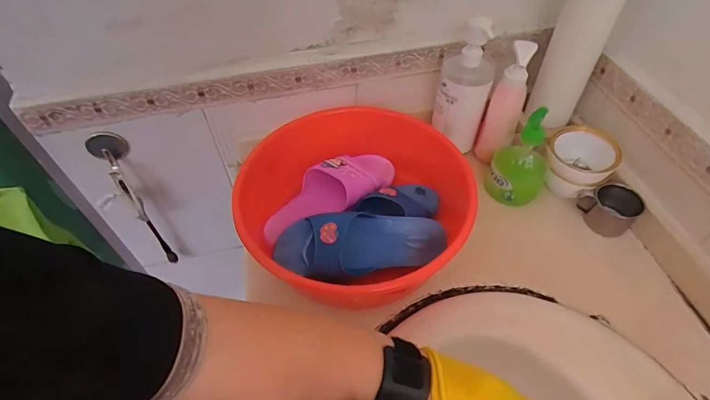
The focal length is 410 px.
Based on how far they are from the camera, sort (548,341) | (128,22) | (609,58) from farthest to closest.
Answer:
1. (609,58)
2. (548,341)
3. (128,22)

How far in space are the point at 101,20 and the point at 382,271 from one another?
448 millimetres

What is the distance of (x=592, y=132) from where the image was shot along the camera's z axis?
65.0 centimetres

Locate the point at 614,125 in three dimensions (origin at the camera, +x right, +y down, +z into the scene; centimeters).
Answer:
(42.0, -12.1, 66.9)

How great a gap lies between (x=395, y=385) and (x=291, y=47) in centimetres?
50.2

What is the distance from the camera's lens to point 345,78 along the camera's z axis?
670 mm

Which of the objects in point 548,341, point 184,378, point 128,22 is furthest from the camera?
point 548,341

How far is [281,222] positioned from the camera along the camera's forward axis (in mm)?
627

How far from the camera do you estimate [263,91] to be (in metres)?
0.65

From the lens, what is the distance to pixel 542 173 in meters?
0.63

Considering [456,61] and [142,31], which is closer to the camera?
[142,31]

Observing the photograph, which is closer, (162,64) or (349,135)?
(162,64)

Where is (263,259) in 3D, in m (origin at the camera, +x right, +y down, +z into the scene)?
(-0.108, 0.071, 0.491)

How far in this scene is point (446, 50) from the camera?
26.59 inches

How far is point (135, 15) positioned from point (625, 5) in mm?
627

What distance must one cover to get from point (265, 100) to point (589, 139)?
0.52 meters

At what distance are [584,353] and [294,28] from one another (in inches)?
22.22

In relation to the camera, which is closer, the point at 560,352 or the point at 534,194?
the point at 560,352

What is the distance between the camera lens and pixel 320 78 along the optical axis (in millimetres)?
660

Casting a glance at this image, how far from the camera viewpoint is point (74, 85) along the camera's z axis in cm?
57.8

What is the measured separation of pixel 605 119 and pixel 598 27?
0.16 m

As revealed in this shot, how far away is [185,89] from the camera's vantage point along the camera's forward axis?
0.62 meters

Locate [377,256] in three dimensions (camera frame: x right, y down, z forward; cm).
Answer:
(3.1, 7.7, 56.5)
